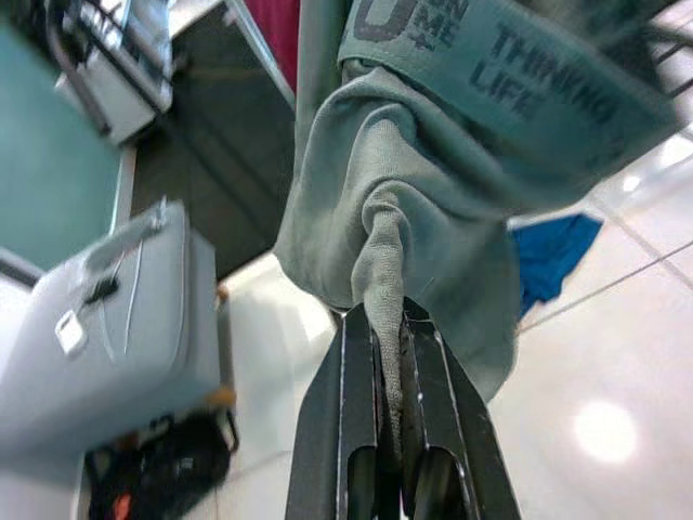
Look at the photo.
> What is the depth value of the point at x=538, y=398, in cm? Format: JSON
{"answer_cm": 81.7}
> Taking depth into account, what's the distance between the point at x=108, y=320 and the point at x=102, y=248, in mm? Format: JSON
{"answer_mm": 255}
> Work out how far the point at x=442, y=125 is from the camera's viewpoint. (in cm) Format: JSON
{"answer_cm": 12.5}
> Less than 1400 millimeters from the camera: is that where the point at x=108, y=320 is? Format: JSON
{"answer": true}
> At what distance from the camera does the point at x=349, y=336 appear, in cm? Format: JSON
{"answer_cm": 8.3}
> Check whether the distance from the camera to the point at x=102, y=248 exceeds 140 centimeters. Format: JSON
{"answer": false}
